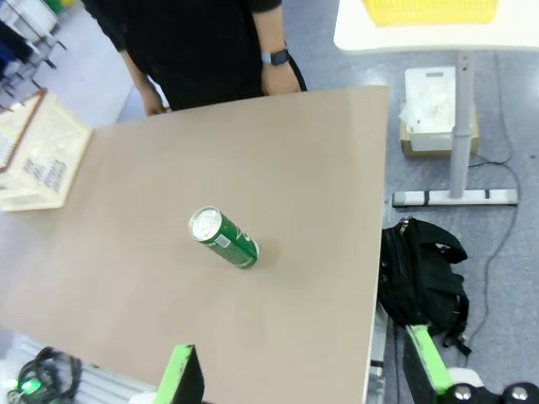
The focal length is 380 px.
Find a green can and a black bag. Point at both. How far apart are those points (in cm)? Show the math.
Green can: at (212, 227), depth ≈ 52.1 cm
Black bag: at (421, 291), depth ≈ 104.8 cm
Difference across the image ≈ 50.3 cm
Depth difference = 104.8 − 52.1 = 52.7 cm
Total distance = √(difference across the image² + depth difference²) = √(50.3² + 52.7²) = 72.9 cm
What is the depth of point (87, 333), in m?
0.677
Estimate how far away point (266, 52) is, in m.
0.794
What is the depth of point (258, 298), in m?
0.601
